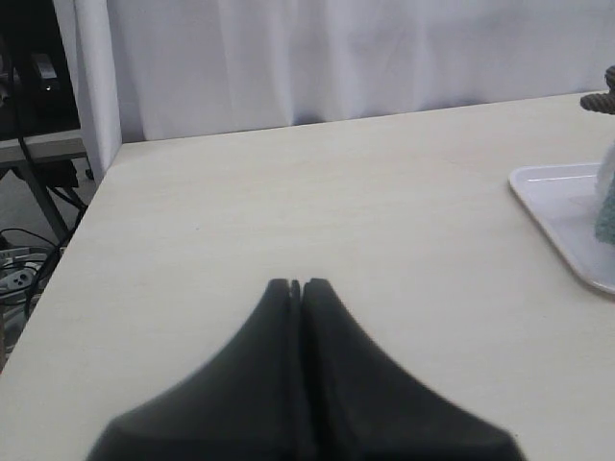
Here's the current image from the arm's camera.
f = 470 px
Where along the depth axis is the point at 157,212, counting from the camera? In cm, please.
It's about 50.9 cm away.

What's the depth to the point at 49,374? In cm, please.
Its depth is about 34.1 cm.

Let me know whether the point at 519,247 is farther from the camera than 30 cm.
yes

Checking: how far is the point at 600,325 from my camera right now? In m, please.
Roughly 0.340 m from the viewpoint.

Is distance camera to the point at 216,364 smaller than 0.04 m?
no

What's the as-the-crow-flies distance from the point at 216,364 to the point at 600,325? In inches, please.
It comes to 13.8 in.

